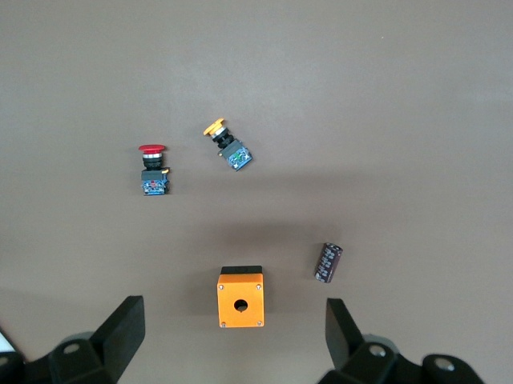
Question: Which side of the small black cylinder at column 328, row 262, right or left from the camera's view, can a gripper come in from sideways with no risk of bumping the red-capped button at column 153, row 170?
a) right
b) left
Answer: a

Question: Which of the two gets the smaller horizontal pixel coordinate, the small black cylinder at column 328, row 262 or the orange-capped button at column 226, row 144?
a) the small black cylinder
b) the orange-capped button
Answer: b

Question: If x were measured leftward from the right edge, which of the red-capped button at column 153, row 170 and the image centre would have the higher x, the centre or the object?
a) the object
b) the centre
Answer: a

